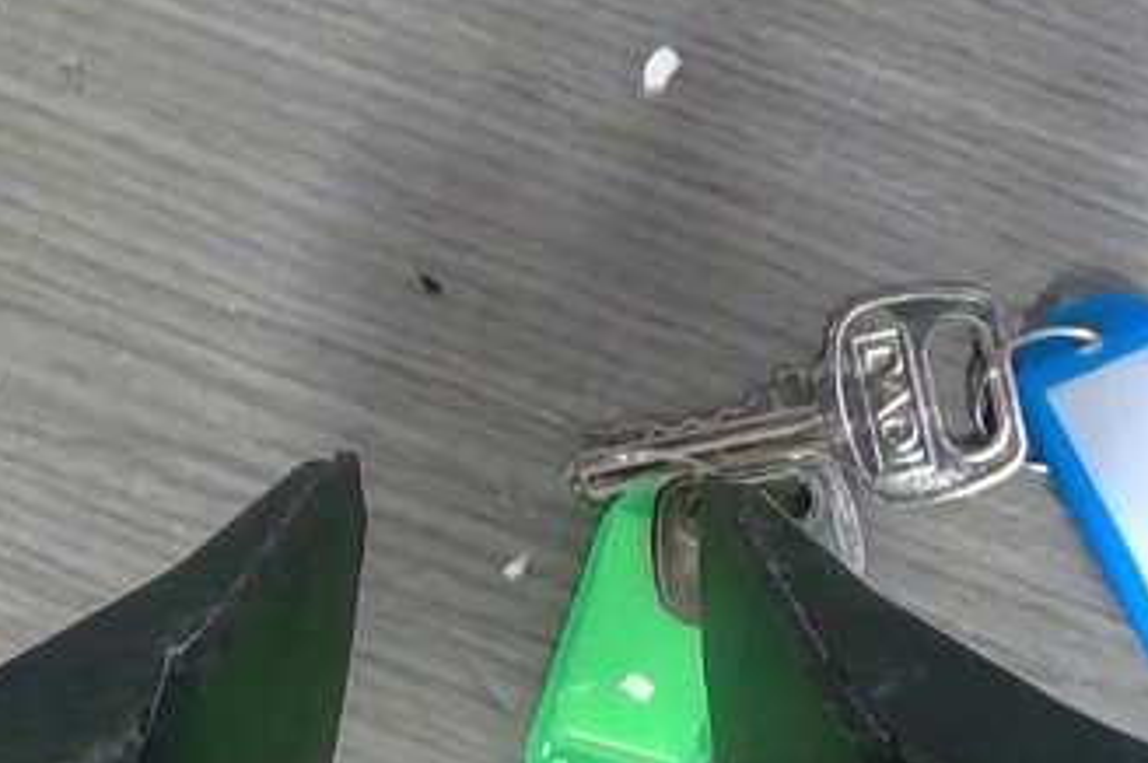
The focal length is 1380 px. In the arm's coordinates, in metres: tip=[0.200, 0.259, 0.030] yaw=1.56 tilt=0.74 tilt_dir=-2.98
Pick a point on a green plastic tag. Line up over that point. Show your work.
Green plastic tag: pixel (624, 733)
Spot straight below the gripper: (544, 479)
Error right in the image ≈ 0.010 m
Error up in the image ≈ -0.030 m
Image right, in the arm's axes = (cos(yaw), sin(yaw)) = (cos(1.56), sin(1.56)) = (0.011, 1.000)
Image up, in the arm's axes = (-sin(yaw), cos(yaw)) = (-1.000, 0.011)
Move = error right × image right + error up × image up = 0.010 × (0.011, 1.000) + (-0.030) × (-1.000, 0.011) = (0.030, 0.010) m
New position = tip + move = (0.200, 0.259) + (0.030, 0.010) = (0.230, 0.269) m
Length of the move = √(0.030² + 0.010²) = 0.032 m
Lined up before moving (within 0.02 m)? 0.032 ≥ 0.02, so no
